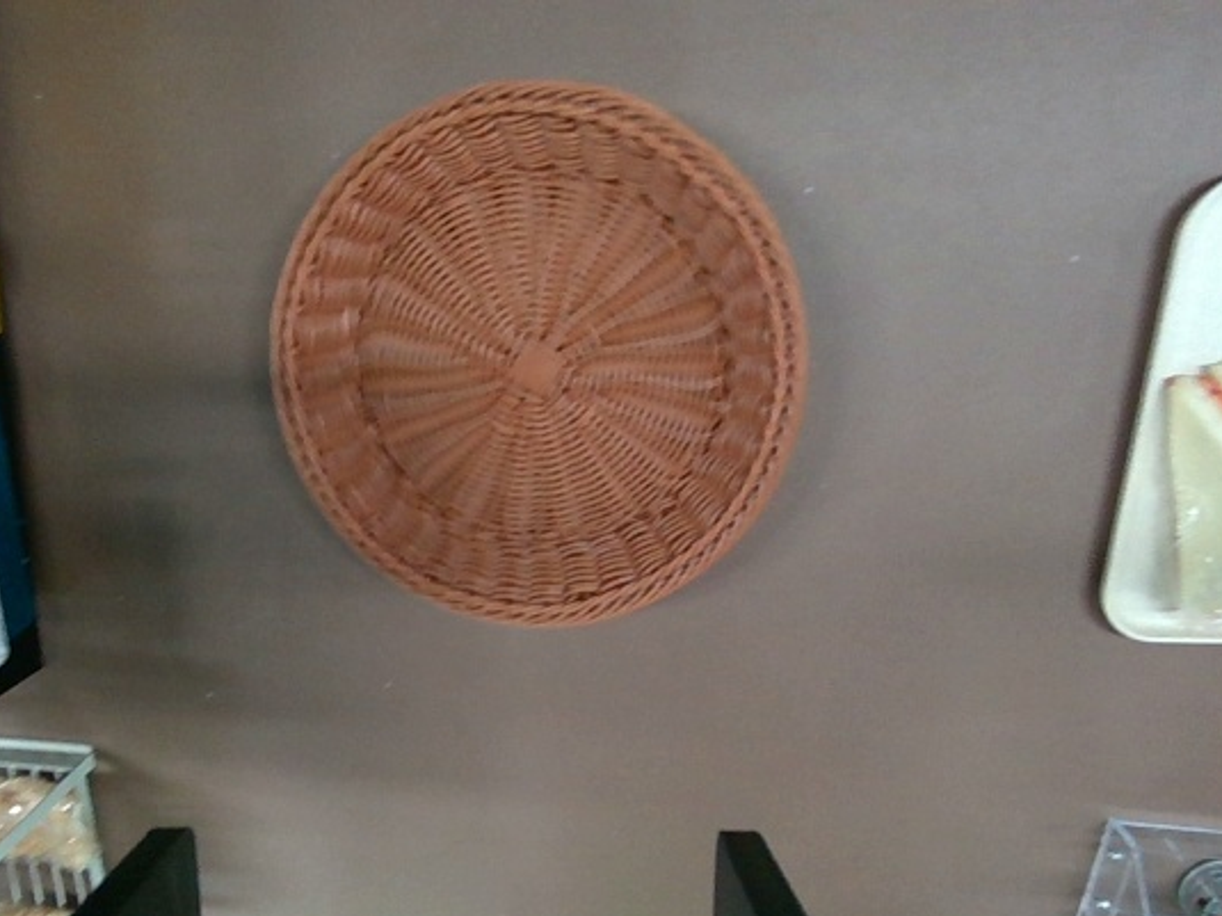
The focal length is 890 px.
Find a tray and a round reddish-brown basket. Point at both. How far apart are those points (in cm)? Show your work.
Tray: pixel (1204, 320), depth ≈ 47.9 cm
Round reddish-brown basket: pixel (540, 332), depth ≈ 51.3 cm
Difference across the image ≈ 36.1 cm
Depth difference = 51.3 - 47.9 = 3.4 cm
Straight-line distance = √(difference across the image² + depth difference²) = √(36.1² + 3.4²) = 36.3 cm
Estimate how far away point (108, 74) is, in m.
0.50
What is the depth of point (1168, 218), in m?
0.47
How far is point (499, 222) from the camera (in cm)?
49.6
